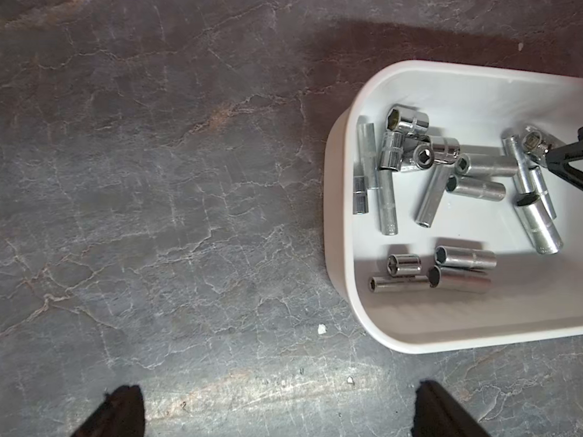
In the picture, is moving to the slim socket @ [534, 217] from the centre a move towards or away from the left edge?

away from

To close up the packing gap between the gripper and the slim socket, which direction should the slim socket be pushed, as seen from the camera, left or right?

left

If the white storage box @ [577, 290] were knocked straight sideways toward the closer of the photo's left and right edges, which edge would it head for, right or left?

right

